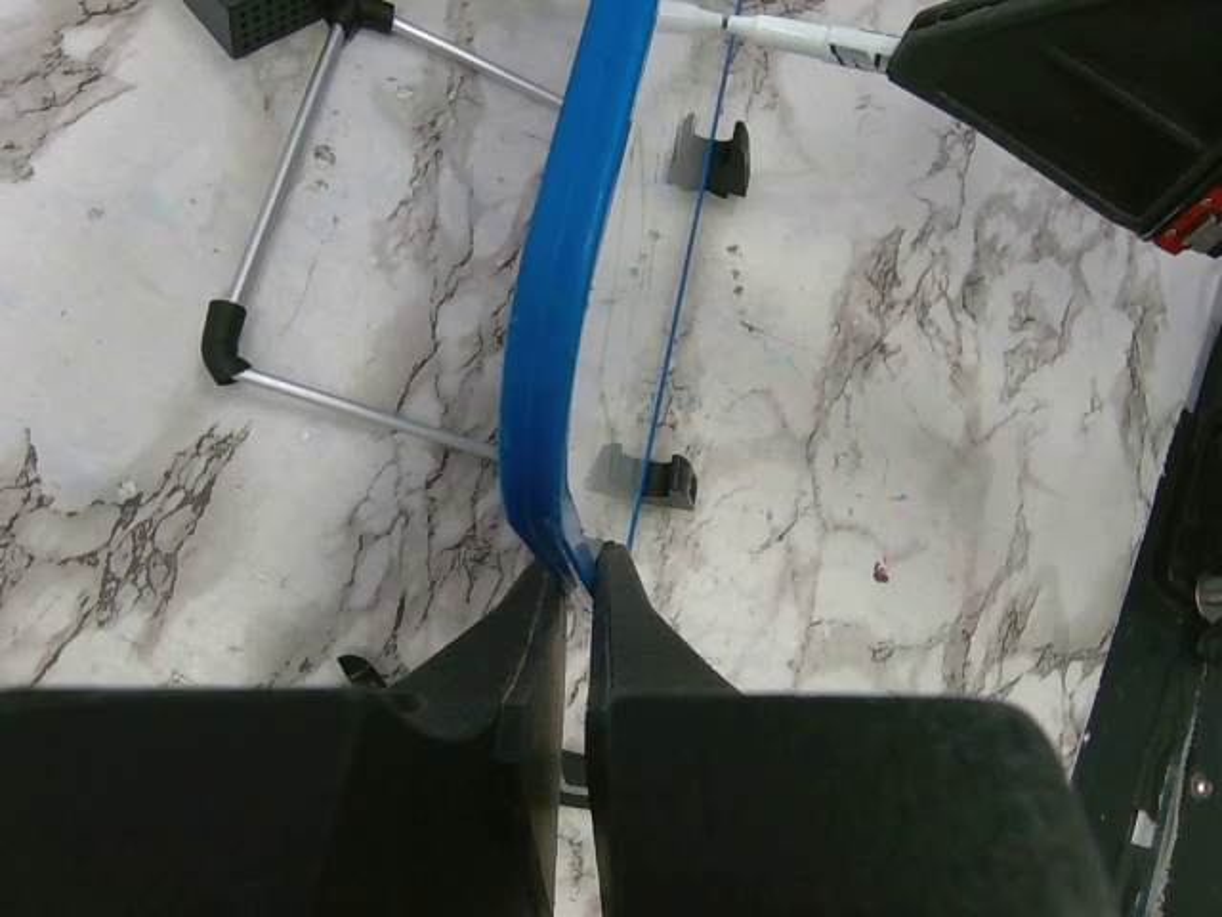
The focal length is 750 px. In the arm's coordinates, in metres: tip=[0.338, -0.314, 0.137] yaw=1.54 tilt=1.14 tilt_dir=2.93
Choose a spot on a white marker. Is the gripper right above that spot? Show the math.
White marker: pixel (842, 46)
Spot straight below the gripper: (472, 598)
Error right in the image ~ 0.075 m
Error up in the image ~ 0.147 m
Image right, in the arm's axes = (cos(yaw), sin(yaw)) = (cos(1.54), sin(1.54)) = (0.031, 1.000)
Image up, in the arm's axes = (-sin(yaw), cos(yaw)) = (-1.000, 0.031)
Move = error right * image right + error up * image up = 0.075 * (0.031, 1.000) + 0.147 * (-1.000, 0.031) = (-0.145, 0.080) m
New position = tip + move = (0.338, -0.314) + (-0.145, 0.080) = (0.193, -0.234) m
Length of the move = sqrt((-0.145)**2 + 0.080**2) = 0.166 m
Lined up (within 0.02 m)? 0.166 >= 0.02, so no
